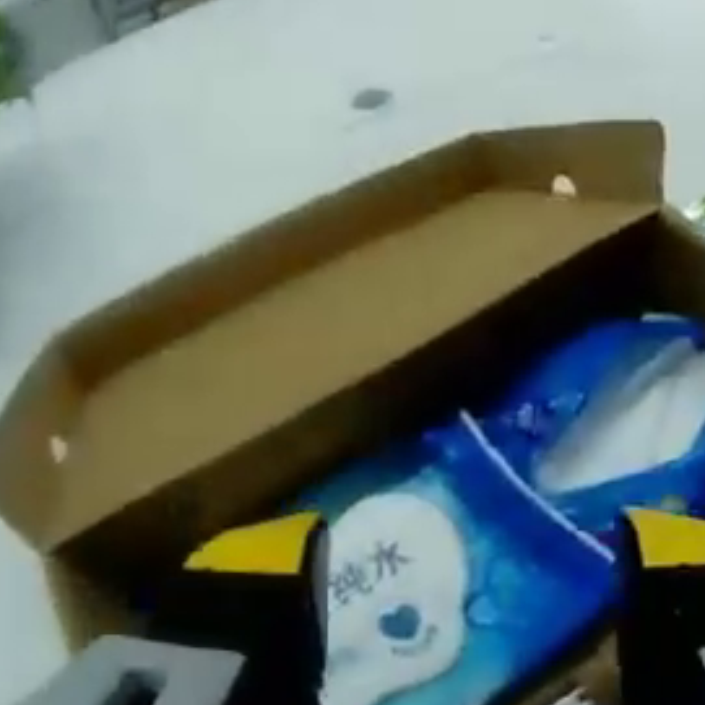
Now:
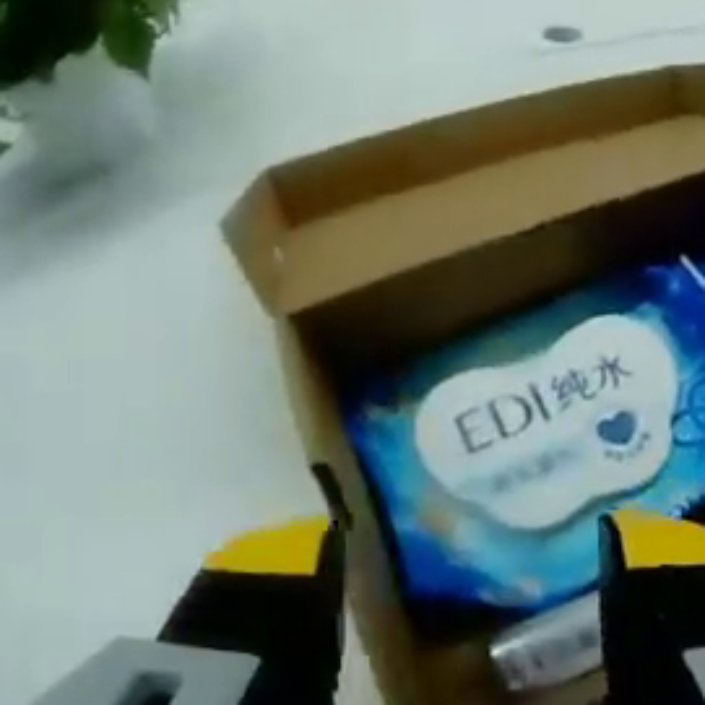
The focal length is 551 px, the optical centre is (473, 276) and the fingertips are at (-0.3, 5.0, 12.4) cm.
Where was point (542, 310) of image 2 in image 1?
[313, 492]
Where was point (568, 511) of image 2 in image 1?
out of view
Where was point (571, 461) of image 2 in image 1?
[356, 661]
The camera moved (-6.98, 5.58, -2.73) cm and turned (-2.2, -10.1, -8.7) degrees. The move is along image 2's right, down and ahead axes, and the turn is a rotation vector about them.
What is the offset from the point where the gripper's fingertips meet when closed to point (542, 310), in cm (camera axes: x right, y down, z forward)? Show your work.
Same point in image 1: (313, 492)
Lens distortion: too large to triangulate
Depth ~ 23.9 cm
Right of the camera = (x - centre x) * depth / focal length = (542 - 473) * 23.9 / 551 = 3.0 cm
Down from the camera = (y - centre y) * depth / focal length = (310 - 276) * 23.9 / 551 = 1.5 cm
From the fingertips = (right, down, depth) - fingertips = (3.0, 1.5, 23.9) - (-0.3, 5.0, 12.4) = (3.3, -3.5, 11.5) cm
Is that point where the fingertips would close? no
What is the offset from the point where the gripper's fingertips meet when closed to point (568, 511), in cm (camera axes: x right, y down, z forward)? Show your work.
Same point in image 1: out of view, so can't triangulate
Depth ~ 19.2 cm
Right of the camera ~ 3.6 cm
Down from the camera ~ 8.8 cm
From the fingertips = (right, down, depth) - fingertips = (3.6, 8.8, 19.2) - (-0.3, 5.0, 12.4) = (3.9, 3.8, 6.8) cm
Is that point where the fingertips would close? no
